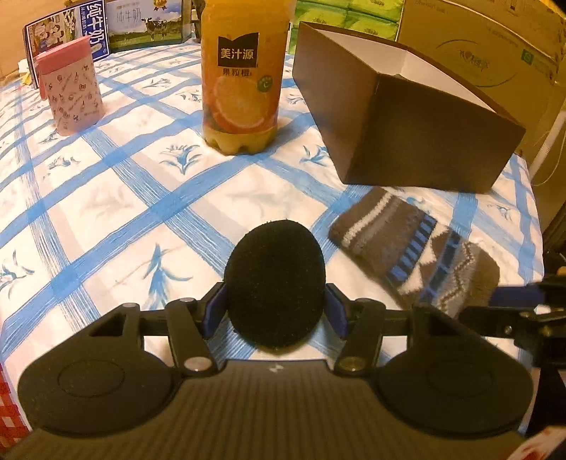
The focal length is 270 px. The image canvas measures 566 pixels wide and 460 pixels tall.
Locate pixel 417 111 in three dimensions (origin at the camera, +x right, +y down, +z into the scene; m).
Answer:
(0.123, -0.097, 0.191)

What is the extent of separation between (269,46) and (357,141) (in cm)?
11.8

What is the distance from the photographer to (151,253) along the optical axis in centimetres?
18.3

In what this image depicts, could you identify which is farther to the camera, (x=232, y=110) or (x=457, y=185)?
(x=457, y=185)

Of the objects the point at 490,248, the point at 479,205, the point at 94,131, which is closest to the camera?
the point at 490,248

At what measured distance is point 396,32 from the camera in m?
0.469

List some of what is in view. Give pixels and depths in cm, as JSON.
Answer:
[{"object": "bottle", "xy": [242, 78], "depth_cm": 21.4}, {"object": "desk", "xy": [106, 198], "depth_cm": 21.2}, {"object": "pink cup", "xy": [69, 85], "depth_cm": 23.7}]

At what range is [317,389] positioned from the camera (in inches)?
1.96

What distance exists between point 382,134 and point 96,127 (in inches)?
14.45

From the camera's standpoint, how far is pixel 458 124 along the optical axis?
7.83 inches

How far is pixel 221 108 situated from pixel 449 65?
0.549 metres

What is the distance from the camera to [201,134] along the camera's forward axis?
0.294 m

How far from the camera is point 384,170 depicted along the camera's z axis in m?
0.243

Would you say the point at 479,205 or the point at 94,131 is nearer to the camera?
the point at 479,205

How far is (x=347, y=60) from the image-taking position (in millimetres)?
214

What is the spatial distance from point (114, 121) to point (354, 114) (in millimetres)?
319

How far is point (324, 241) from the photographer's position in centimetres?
20.7

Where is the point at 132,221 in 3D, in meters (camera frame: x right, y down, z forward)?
(-0.121, -0.002, 0.199)
